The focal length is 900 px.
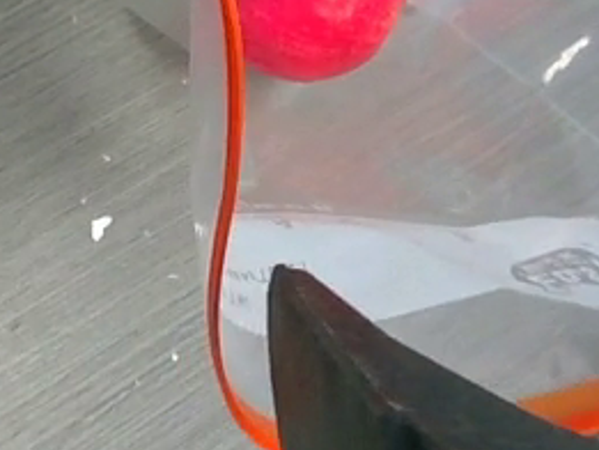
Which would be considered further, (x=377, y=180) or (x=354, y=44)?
(x=377, y=180)

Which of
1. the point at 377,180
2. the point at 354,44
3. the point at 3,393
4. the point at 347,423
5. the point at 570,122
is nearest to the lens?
the point at 347,423

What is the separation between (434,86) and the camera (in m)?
0.410

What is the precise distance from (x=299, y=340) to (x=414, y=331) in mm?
295

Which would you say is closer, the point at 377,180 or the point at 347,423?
the point at 347,423

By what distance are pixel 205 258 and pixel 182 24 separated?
95 mm

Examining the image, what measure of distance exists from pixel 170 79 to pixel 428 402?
28.1cm

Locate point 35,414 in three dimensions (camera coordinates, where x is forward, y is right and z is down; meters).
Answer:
(0.346, -0.103, 0.075)

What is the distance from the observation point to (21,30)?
32.6cm

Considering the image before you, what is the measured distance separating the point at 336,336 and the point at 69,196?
0.251m

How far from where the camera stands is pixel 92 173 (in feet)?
1.133

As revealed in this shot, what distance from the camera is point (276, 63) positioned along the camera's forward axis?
31.3cm

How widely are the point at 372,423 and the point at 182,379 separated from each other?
0.962 ft

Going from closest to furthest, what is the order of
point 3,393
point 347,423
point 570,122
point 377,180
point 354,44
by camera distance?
point 347,423, point 354,44, point 3,393, point 377,180, point 570,122

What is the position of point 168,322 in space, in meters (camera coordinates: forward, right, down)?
(0.368, -0.054, 0.040)

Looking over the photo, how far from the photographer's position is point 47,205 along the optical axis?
338 millimetres

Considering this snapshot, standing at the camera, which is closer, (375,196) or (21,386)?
(21,386)

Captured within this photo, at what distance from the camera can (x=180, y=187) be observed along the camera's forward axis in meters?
0.363

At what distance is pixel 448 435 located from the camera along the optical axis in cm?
8.2

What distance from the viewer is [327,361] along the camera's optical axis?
108mm

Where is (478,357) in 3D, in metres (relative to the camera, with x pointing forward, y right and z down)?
(0.433, 0.079, 0.059)

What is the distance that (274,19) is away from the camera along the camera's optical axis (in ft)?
0.979

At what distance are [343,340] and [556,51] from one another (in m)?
0.360
